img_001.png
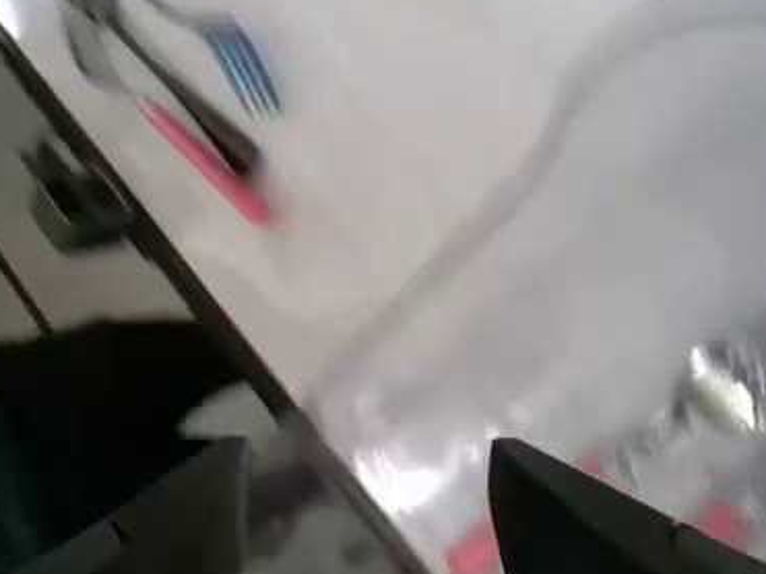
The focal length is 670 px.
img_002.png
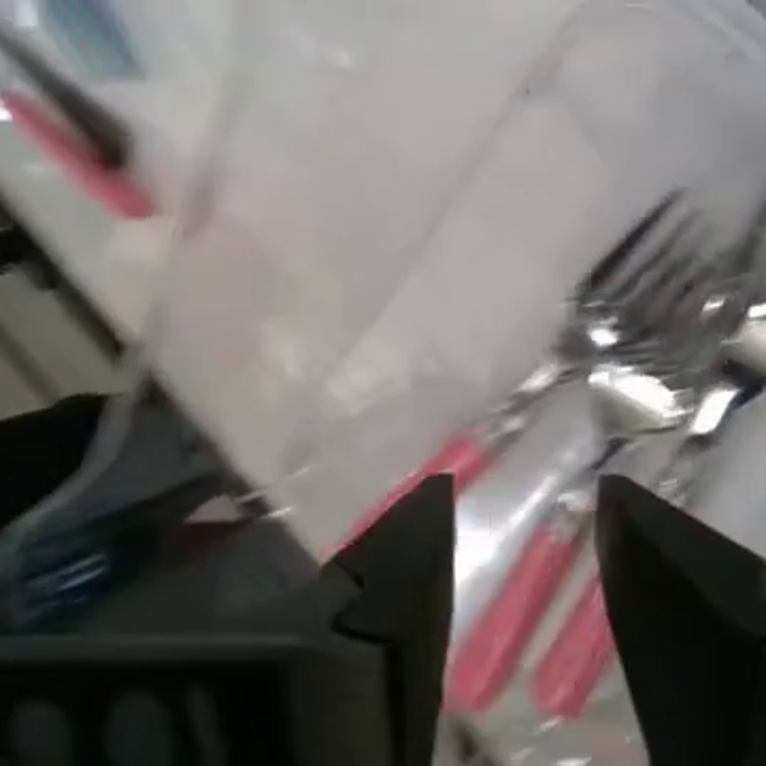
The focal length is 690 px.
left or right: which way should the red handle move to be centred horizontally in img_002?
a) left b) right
a
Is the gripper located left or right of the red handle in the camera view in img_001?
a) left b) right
b
